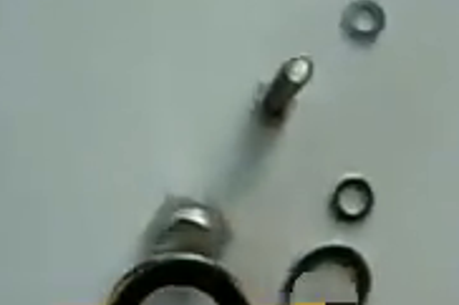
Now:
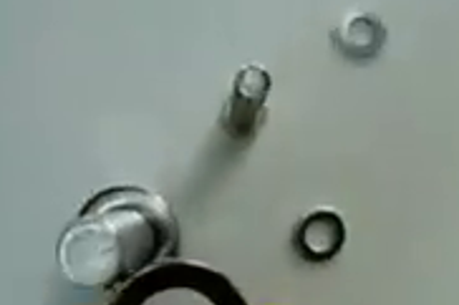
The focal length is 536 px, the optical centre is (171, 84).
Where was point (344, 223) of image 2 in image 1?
[371, 187]
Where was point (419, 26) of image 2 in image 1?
[411, 8]
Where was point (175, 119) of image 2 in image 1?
[209, 113]
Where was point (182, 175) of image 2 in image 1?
[221, 163]
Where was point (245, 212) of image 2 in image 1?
[282, 189]
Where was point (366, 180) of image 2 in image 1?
[383, 147]
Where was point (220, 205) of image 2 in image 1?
[259, 185]
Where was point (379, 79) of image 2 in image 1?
[383, 58]
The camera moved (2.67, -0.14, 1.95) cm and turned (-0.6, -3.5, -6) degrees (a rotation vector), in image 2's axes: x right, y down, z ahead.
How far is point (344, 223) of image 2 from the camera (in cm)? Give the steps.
Match in image 1: (371, 187)
Lens distortion: too large to triangulate
Depth by eye ≈ 18.6 cm
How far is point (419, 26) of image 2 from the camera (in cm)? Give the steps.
Match in image 1: (411, 8)
Lens distortion: too large to triangulate
Depth by eye ≈ 19.9 cm
